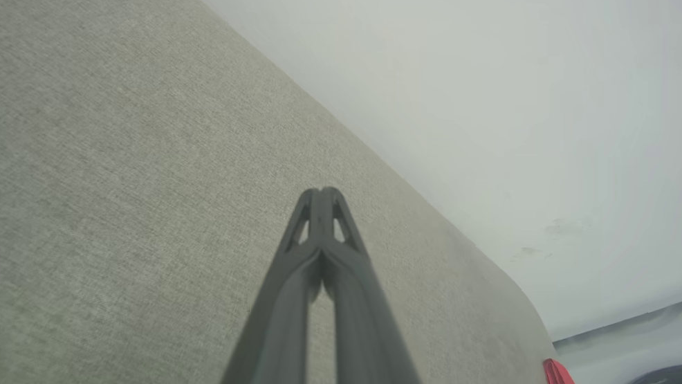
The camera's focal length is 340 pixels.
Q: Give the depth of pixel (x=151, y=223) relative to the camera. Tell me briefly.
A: Looking through the camera, pixel (x=151, y=223) is about 19.0 centimeters away.
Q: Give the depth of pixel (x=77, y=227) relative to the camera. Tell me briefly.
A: Looking through the camera, pixel (x=77, y=227) is about 16.2 centimeters away.
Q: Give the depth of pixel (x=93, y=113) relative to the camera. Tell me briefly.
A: Looking through the camera, pixel (x=93, y=113) is about 19.7 centimeters away.
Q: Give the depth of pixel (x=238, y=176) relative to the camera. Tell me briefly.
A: Looking through the camera, pixel (x=238, y=176) is about 25.7 centimeters away.
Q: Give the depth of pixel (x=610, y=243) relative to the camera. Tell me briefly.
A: Looking through the camera, pixel (x=610, y=243) is about 86.5 centimeters away.
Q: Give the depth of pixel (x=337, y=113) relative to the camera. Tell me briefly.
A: Looking through the camera, pixel (x=337, y=113) is about 66.8 centimeters away.
